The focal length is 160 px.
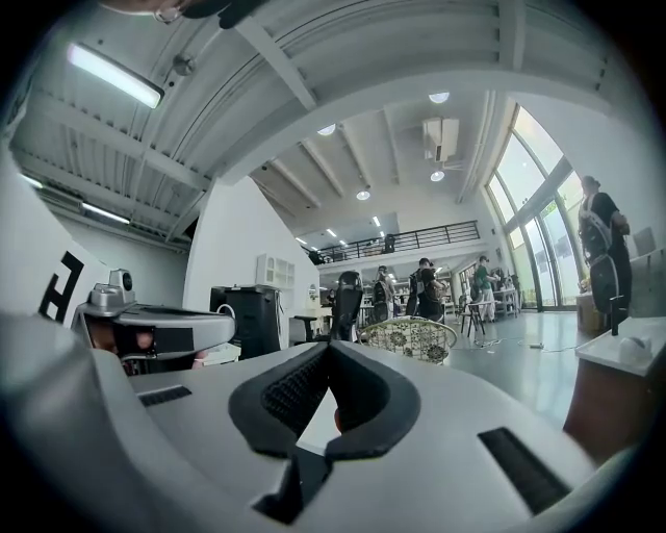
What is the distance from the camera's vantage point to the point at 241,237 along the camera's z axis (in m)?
2.850

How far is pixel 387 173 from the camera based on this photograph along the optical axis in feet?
18.449

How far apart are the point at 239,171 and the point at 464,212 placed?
277.24 inches

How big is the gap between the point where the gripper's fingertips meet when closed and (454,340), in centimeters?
82.2

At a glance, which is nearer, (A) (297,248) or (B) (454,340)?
(B) (454,340)

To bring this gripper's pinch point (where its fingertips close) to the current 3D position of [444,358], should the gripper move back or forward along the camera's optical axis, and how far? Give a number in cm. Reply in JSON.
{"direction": "forward", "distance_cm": 47.5}

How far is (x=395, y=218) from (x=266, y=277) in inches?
217.75

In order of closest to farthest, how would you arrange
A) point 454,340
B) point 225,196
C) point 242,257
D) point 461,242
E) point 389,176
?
point 454,340 → point 225,196 → point 242,257 → point 461,242 → point 389,176

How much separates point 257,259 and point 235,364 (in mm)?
3458

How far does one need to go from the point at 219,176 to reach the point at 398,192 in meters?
6.351

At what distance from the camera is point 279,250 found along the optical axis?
12.686 feet

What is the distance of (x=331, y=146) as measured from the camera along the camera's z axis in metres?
4.818

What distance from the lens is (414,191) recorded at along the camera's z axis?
222.23 inches

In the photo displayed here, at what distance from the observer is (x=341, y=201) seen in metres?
6.888

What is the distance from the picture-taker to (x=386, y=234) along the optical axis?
6.471 metres

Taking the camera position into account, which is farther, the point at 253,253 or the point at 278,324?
the point at 253,253

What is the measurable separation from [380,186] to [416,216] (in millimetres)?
2024

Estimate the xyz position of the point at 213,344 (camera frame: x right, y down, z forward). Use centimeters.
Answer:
(-10.0, 7.0, 10.9)

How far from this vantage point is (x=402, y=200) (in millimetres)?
5858

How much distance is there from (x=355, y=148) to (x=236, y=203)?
434.4 cm

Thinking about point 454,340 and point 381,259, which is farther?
point 381,259

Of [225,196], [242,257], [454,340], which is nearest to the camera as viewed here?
[454,340]

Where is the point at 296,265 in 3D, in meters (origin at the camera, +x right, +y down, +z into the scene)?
(-0.942, 0.063, 4.310)

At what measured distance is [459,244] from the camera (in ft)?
15.524

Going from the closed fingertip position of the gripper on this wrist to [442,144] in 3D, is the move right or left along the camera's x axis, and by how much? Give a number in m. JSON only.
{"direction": "right", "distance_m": 3.255}

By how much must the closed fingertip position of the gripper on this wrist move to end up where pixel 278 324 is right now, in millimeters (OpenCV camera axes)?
(-604, 665, 1642)

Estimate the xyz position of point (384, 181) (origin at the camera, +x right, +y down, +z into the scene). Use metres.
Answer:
(2.333, -3.513, 6.089)
